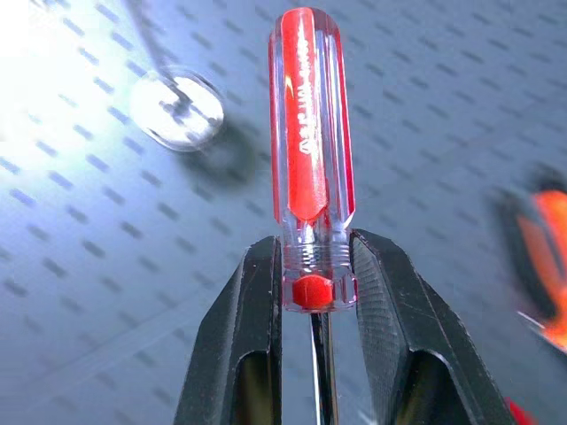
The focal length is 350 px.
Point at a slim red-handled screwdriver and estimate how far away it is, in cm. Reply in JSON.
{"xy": [312, 163], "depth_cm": 9.9}
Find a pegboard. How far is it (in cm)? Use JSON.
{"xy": [127, 232], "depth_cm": 25.3}
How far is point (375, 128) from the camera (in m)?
0.277
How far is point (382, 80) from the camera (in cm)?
28.5
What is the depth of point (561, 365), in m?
0.249
